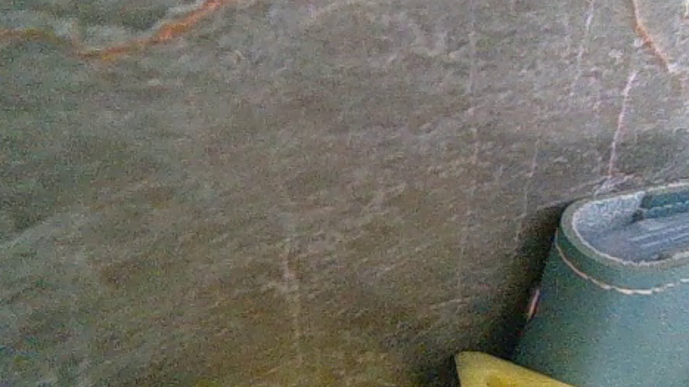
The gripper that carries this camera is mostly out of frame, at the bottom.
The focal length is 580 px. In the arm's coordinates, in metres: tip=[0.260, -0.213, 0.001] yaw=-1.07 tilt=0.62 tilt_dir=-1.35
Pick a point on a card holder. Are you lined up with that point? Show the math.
Card holder: at (666, 328)
Spot straight below the gripper: (432, 381)
Offset right in the picture: about 0.030 m
Offset up in the picture: about 0.012 m
Picture right, in the arm's axes = (cos(yaw), sin(yaw)) = (cos(-1.07), sin(-1.07)) = (0.480, -0.877)
Picture up, in the arm's axes = (-sin(yaw), cos(yaw)) = (0.877, 0.480)
Move = offset right * picture right + offset up * picture up = 0.030 * (0.480, -0.877) + 0.012 * (0.877, 0.480) = (0.025, -0.021) m
New position = tip + move = (0.260, -0.213) + (0.025, -0.021) = (0.285, -0.234) m
Length of the move = sqrt(0.025^2 + (-0.021)^2) = 0.033 m
Lined up (within 0.02 m)? 0.033 >= 0.02, so no
